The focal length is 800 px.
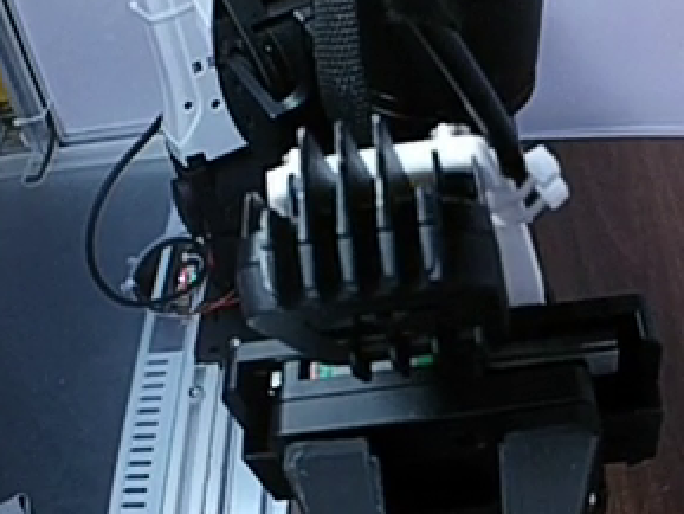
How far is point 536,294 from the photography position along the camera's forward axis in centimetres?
17.4

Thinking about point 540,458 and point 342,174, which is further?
point 540,458

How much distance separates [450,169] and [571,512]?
3.08 inches

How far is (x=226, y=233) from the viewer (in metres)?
0.569

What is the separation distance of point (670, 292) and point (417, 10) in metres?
0.556

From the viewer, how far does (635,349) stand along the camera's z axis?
16.9cm

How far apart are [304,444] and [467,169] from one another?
79 mm

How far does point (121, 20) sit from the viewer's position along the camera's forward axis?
73.4cm

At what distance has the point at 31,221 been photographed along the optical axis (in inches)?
29.37

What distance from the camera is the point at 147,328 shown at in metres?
0.634

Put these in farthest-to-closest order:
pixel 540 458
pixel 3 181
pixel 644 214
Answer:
pixel 3 181 > pixel 644 214 > pixel 540 458

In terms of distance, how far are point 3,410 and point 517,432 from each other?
0.539 meters

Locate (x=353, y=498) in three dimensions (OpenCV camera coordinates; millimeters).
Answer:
(2, 49, 157)

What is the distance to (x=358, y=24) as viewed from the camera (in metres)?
0.180

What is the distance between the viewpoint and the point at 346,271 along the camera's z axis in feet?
0.326

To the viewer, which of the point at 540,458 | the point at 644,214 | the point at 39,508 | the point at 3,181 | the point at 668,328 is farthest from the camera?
the point at 3,181

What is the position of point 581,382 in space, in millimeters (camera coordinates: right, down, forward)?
(50, 26, 161)

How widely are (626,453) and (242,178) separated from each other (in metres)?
0.386

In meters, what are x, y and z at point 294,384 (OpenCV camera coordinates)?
(-0.011, 0.028, 0.175)

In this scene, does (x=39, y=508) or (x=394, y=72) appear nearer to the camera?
(x=394, y=72)

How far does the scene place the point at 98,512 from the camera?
0.523 metres

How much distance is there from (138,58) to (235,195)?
0.302 meters

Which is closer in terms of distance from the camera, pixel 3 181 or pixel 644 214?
pixel 644 214
